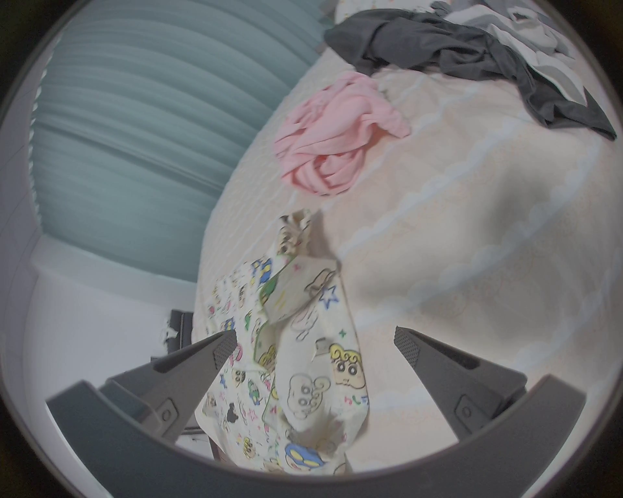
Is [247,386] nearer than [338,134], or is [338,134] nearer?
[338,134]

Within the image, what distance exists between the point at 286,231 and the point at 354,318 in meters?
0.116

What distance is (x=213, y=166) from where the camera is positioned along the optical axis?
114.9 cm

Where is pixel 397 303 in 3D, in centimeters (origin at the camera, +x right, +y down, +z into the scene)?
(7.1, 4.5, 12.5)

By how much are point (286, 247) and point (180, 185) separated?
1.548 meters

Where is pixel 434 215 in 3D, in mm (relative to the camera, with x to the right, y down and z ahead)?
(105, -28, 122)

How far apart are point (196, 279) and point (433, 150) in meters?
2.761

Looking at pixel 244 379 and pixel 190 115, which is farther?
pixel 190 115

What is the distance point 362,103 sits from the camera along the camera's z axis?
0.154 m

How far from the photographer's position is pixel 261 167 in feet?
1.771

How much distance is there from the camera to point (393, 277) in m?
0.135

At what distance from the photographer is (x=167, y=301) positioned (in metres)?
1.761

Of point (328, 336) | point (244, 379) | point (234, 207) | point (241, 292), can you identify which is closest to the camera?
point (328, 336)

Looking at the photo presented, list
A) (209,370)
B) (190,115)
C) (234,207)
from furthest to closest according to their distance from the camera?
(190,115), (234,207), (209,370)

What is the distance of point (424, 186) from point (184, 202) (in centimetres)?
173.7

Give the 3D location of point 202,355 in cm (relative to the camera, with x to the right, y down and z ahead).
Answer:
(-4.7, 4.6, 5.7)

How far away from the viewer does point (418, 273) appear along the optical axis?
120 millimetres

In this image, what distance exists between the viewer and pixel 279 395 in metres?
0.188

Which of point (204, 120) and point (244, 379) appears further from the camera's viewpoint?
point (204, 120)

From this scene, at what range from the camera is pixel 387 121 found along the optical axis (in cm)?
14.9

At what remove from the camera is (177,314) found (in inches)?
70.34

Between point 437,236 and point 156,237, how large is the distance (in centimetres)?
221.7

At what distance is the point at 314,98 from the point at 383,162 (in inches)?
6.11
